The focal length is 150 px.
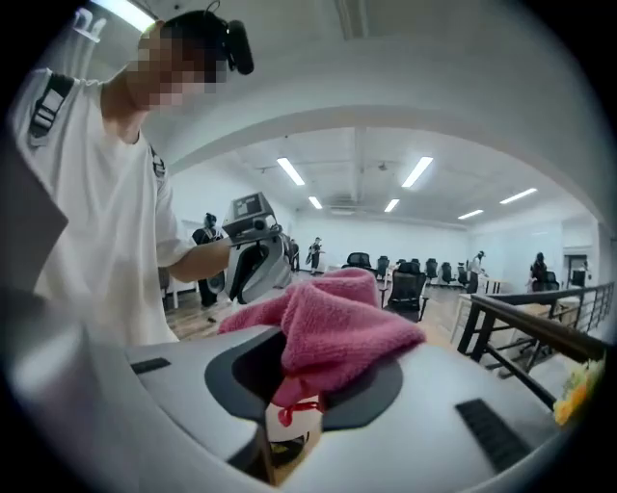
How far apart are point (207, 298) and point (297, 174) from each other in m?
3.150

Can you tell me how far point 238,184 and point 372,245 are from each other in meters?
4.785

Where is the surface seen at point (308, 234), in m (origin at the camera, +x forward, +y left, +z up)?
(5.829, 0.022, 0.441)

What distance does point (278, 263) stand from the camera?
0.637 feet

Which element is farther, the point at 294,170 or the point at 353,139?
the point at 294,170

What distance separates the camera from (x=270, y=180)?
4.012m

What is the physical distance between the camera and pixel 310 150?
9.325 ft

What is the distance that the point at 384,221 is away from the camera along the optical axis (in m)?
5.101

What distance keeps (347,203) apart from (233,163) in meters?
4.071

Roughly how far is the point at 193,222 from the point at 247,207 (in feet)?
9.866

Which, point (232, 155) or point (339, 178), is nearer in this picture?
point (232, 155)

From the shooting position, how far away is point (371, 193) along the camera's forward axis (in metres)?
4.710

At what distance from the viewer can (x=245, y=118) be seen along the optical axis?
0.963 m

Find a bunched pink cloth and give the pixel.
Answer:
[340, 317]

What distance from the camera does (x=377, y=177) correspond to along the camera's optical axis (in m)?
3.727

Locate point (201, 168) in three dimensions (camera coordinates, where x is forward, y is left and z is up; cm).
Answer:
(225.2, 208.4, 148.5)

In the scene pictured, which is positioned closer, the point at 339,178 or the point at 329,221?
the point at 339,178

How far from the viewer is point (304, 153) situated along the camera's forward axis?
2.949 meters
